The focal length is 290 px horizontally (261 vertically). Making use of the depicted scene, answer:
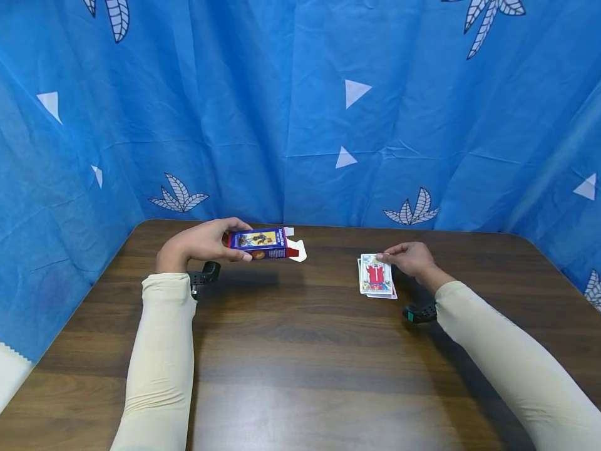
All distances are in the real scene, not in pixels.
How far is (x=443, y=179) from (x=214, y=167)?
52.8 cm

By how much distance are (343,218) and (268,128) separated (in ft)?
1.074

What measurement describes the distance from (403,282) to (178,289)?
0.471 m

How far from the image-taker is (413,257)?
1.835 ft

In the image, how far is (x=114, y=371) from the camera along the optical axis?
431 mm

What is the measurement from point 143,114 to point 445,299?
663mm

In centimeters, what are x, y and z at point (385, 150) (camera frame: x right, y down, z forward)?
(18.1, -18.0, 63.6)

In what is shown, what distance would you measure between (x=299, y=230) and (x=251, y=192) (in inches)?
6.30

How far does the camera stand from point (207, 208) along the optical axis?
0.727 meters

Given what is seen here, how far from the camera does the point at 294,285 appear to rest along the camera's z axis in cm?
59.9

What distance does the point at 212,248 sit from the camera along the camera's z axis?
433 mm

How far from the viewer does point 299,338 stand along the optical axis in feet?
1.657

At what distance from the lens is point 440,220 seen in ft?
2.516

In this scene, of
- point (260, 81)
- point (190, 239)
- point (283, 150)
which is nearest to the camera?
point (190, 239)

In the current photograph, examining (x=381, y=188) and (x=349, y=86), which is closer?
(x=349, y=86)

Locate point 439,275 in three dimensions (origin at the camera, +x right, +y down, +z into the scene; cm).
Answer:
(23.2, 9.4, 50.4)

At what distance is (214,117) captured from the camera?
560 mm

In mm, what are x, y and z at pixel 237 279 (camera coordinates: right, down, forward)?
(-131, 124, 591)

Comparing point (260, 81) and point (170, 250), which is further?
point (260, 81)

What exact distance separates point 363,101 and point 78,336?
699mm

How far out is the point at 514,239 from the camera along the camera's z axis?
2.536 ft

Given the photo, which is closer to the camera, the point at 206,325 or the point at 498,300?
the point at 206,325

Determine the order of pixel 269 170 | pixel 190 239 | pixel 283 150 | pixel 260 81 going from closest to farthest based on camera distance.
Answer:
pixel 190 239
pixel 260 81
pixel 283 150
pixel 269 170
